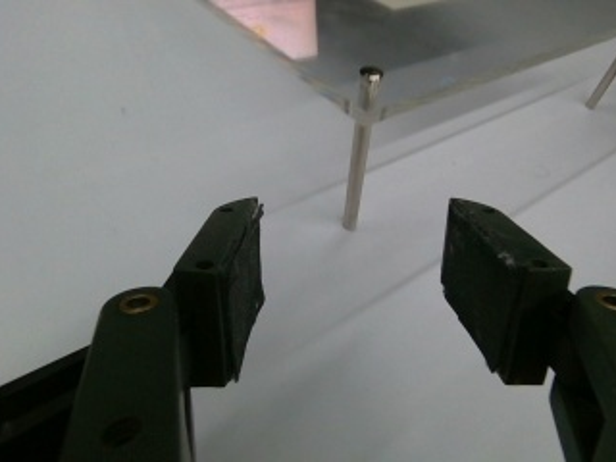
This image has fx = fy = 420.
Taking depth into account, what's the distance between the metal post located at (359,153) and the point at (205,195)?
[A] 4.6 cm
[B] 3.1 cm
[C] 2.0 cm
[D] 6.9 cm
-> D
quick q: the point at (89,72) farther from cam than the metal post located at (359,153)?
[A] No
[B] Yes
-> B
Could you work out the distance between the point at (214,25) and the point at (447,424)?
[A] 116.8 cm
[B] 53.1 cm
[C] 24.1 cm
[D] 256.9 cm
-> C
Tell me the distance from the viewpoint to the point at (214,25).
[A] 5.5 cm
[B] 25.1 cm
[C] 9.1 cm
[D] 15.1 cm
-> B
